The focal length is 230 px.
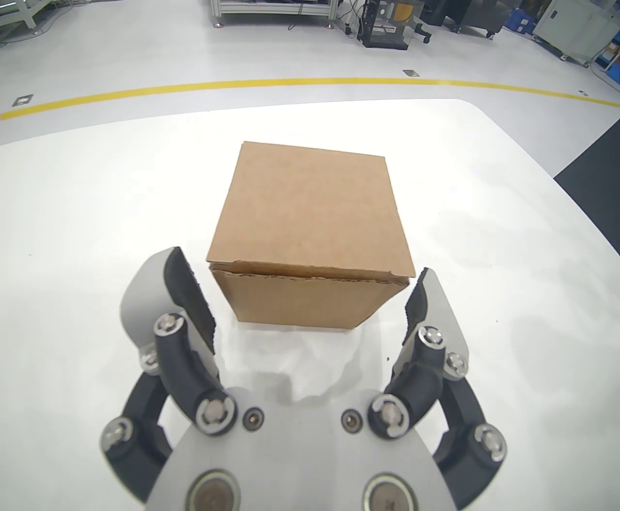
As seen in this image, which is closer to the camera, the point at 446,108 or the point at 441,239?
the point at 441,239

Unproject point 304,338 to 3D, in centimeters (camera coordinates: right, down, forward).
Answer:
(0.2, 5.4, 15.8)

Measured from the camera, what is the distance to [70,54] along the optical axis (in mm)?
1631

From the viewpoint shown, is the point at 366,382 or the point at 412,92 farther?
the point at 412,92

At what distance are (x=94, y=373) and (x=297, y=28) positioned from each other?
3177 mm

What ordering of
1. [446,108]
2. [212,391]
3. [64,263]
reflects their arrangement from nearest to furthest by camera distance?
[212,391] → [64,263] → [446,108]

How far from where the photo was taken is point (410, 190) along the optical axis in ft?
0.788

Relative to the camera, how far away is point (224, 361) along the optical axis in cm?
14.6

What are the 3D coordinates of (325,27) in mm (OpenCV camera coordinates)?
(242, -2449, 2313)

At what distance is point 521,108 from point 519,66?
1.478m

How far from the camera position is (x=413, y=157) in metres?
0.269

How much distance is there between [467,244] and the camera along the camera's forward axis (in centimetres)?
21.3

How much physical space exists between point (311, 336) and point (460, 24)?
4772mm

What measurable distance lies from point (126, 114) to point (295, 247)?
70.29 inches

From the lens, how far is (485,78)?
2.190 metres

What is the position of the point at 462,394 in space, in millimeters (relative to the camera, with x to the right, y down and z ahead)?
(53, 45, 73)

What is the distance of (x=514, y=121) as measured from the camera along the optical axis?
1816 millimetres

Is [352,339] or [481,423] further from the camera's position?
[352,339]

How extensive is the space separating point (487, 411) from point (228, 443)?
17.7 centimetres

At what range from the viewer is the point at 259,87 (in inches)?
61.41

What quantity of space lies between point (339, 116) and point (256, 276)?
28.7 centimetres

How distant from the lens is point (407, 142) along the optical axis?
0.929 feet

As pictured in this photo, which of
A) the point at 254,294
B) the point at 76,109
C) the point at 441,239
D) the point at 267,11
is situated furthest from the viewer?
the point at 267,11
